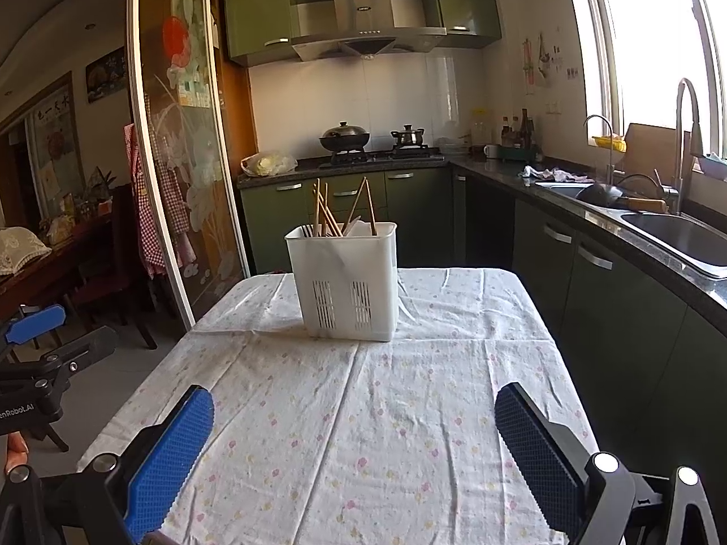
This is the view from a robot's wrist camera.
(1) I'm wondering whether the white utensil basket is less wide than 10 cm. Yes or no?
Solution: No.
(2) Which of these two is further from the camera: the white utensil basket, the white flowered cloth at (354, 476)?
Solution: white utensil basket
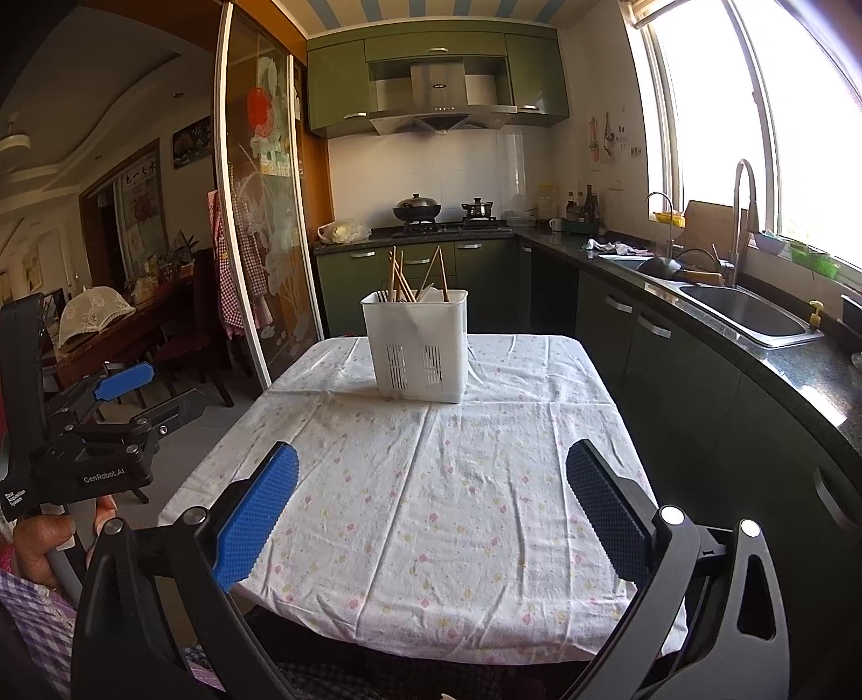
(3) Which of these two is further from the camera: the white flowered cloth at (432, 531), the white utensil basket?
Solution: white utensil basket
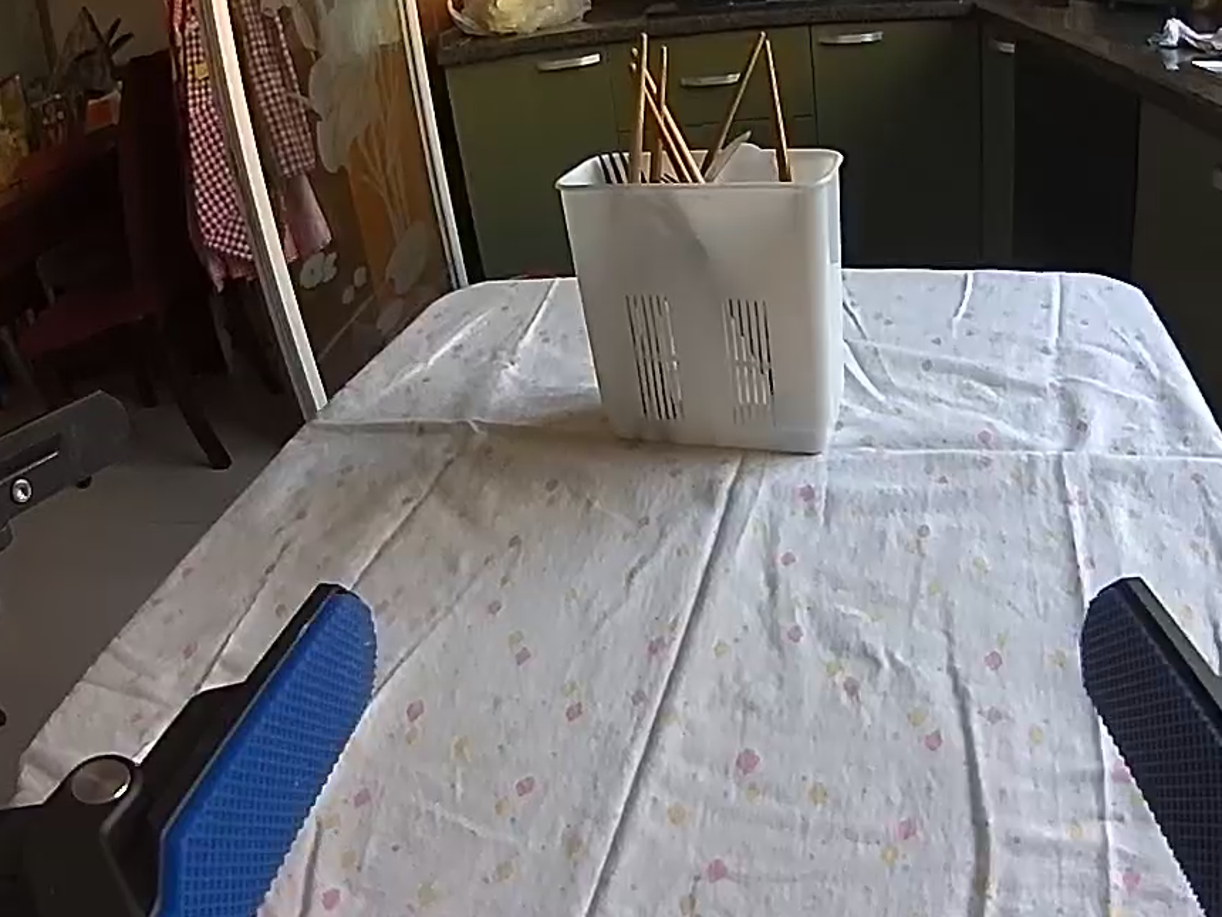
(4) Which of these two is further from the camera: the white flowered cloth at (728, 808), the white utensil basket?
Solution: white utensil basket
